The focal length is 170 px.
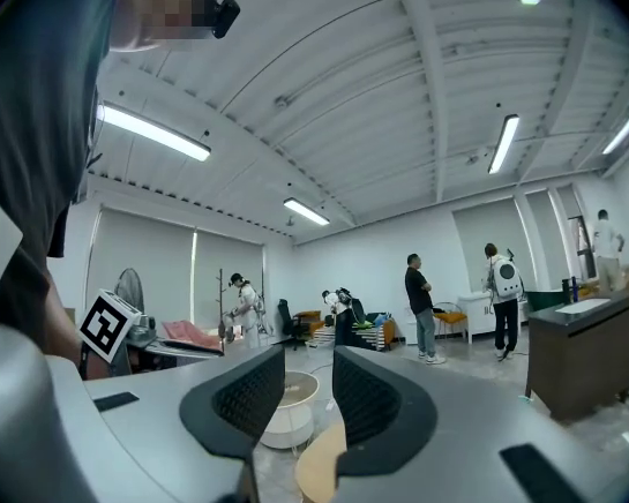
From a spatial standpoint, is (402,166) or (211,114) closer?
(211,114)

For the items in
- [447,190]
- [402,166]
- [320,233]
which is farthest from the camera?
[320,233]

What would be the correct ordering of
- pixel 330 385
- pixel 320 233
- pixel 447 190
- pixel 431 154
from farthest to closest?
pixel 320 233
pixel 447 190
pixel 431 154
pixel 330 385

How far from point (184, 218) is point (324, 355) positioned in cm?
349.7

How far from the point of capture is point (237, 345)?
9.248ft

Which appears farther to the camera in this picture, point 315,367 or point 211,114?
point 315,367

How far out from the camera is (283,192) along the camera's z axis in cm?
281.7

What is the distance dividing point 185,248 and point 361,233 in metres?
3.678

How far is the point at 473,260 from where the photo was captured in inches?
104.18

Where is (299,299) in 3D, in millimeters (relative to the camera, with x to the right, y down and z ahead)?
(-407, 1299, 4601)

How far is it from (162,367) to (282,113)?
6.665 ft

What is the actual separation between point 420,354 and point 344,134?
3115mm

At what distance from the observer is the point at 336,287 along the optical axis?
4.086m

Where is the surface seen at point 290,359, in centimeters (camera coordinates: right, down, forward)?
(-42.7, 190.6, 275.1)

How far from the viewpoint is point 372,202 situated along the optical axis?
11.023 ft

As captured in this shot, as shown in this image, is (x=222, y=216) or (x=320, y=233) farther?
(x=320, y=233)

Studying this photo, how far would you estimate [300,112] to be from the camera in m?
1.504

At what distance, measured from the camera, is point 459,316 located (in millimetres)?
2198

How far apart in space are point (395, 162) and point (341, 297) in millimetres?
2269

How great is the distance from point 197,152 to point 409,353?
3826 mm

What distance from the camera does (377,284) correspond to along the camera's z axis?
3.577 m

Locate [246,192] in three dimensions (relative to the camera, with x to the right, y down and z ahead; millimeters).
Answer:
(-1115, -988, 2703)

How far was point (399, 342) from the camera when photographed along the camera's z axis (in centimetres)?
300.2
